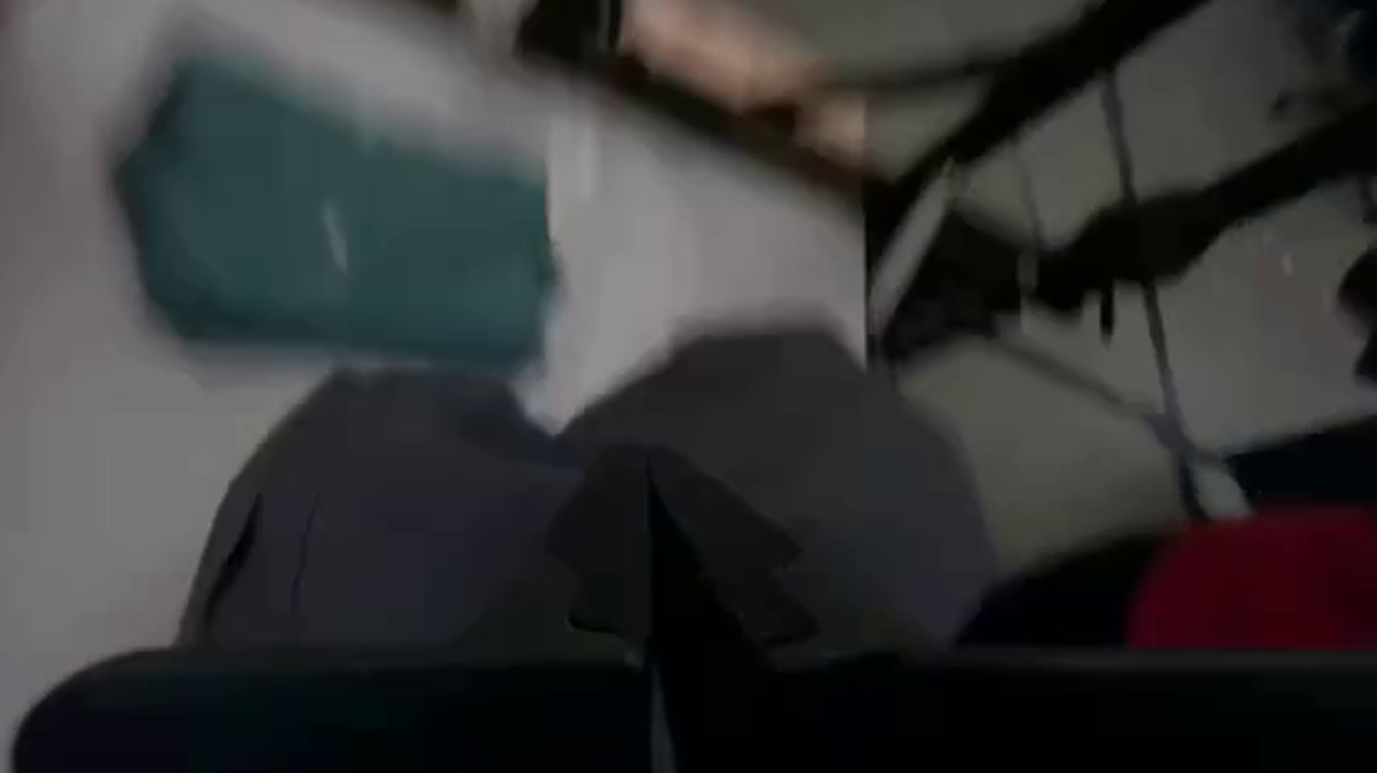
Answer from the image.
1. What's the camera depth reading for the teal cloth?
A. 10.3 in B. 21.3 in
B
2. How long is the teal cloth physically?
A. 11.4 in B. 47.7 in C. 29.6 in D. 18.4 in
A
